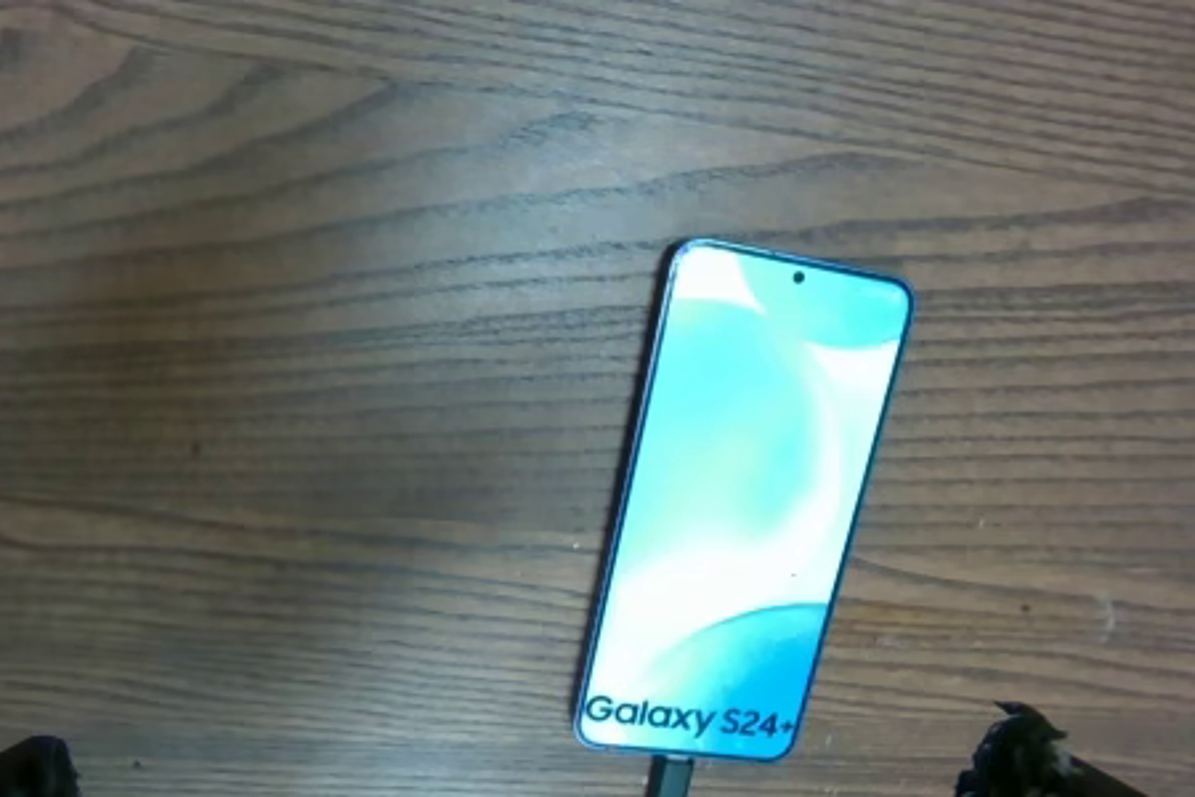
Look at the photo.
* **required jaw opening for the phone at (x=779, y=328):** 7.5 cm
